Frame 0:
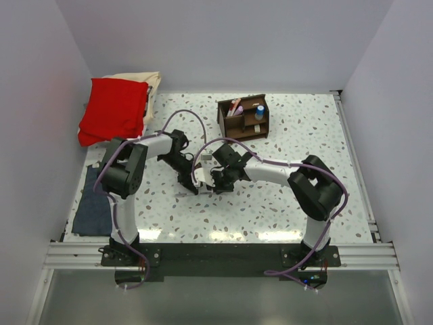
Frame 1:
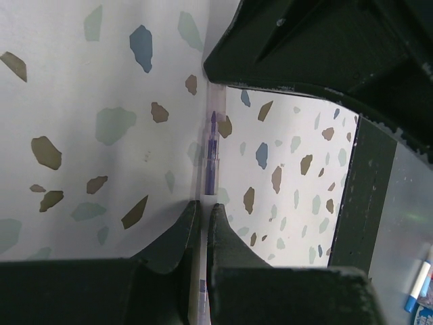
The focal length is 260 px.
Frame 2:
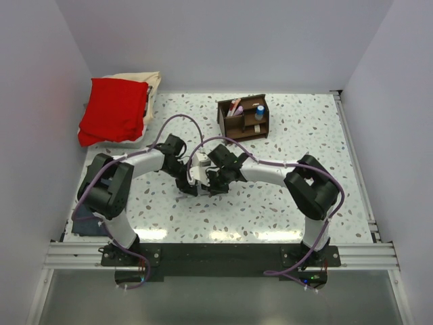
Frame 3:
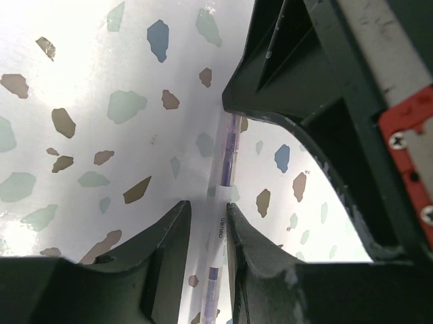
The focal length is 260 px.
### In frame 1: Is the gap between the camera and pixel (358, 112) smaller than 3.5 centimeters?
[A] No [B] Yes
A

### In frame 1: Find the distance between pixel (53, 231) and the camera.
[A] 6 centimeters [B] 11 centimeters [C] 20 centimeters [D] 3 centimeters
B

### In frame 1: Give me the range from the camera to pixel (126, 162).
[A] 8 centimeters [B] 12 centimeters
B

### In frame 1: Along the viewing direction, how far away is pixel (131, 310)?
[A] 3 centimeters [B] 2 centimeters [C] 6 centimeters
A

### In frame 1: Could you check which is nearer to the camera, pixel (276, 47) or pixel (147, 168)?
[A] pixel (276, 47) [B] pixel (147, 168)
A

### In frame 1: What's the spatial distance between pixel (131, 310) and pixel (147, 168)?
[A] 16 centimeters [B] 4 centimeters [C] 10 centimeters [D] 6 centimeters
C

